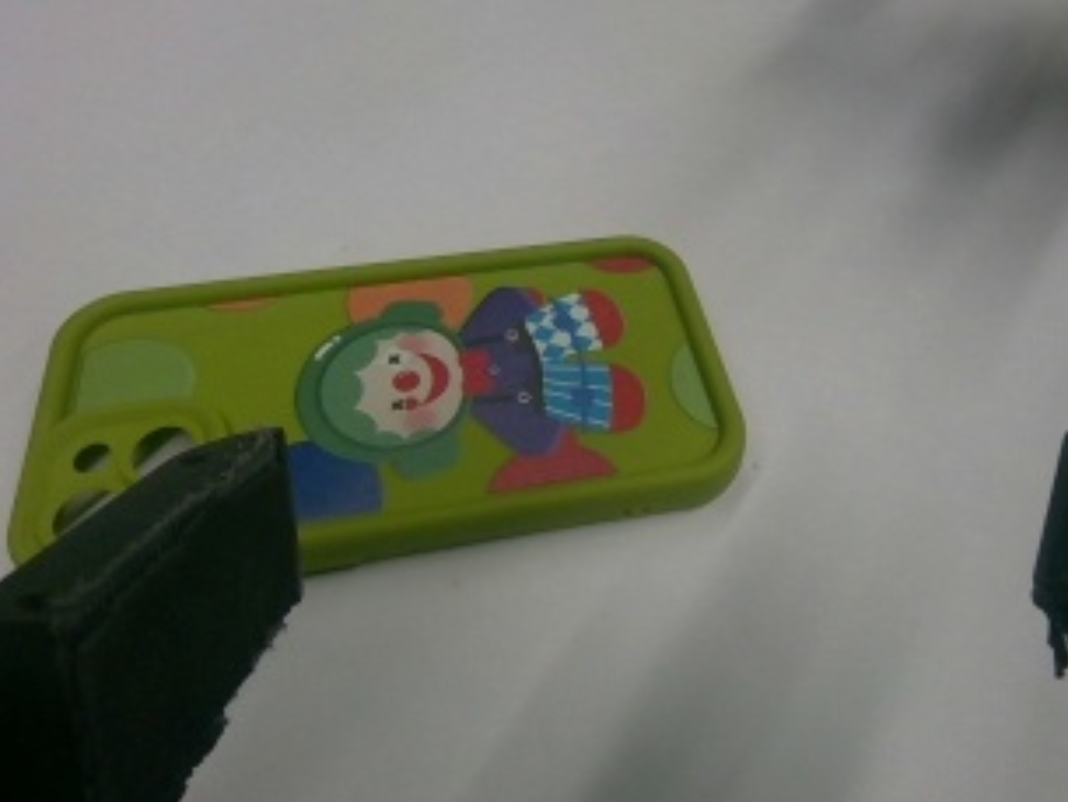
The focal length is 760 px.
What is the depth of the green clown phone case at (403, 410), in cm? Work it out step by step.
Actual size ≈ 14.8 cm
Edge pixels: (29, 452), (721, 375)
Size in the image = √((721 − 29)² + (452 − 375)²) = 696 px
Distance = focal length × actual size ÷ size in the image = 760 × 14.8 ÷ 696 = 16.2 cm
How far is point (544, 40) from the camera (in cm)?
27.6
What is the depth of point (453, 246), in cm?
21.2
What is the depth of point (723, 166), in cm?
24.0
